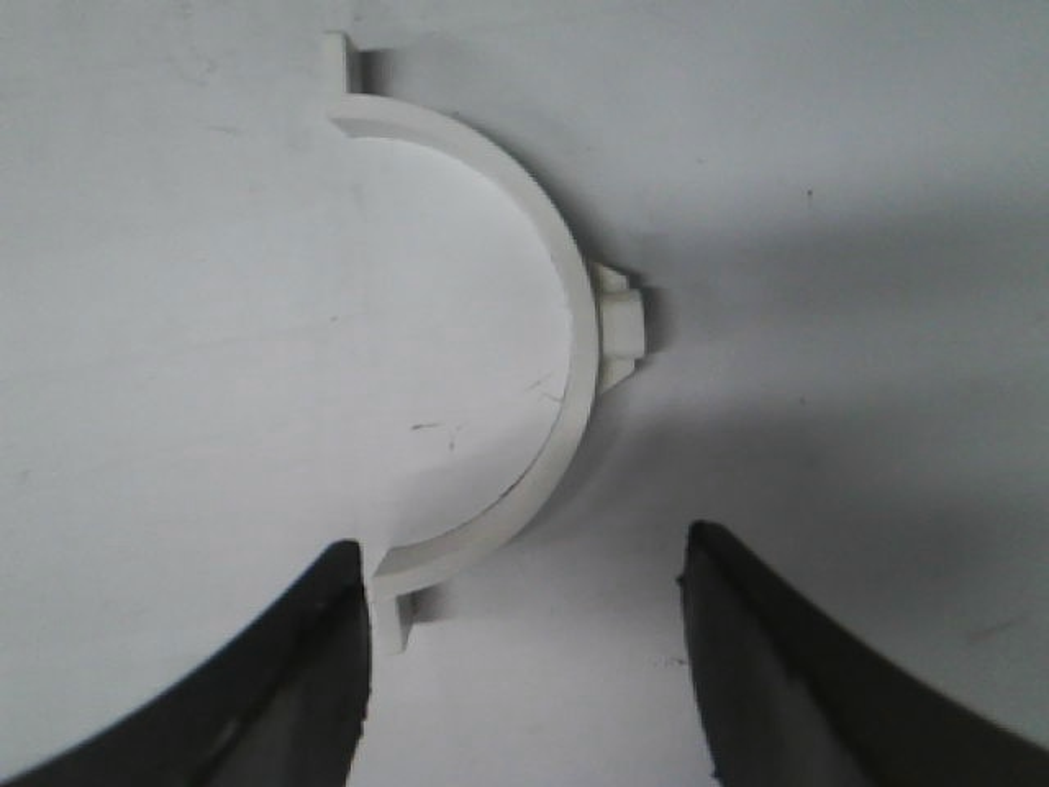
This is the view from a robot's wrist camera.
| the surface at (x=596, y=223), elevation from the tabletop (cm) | 0.0 |
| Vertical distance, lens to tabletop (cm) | 22.1 |
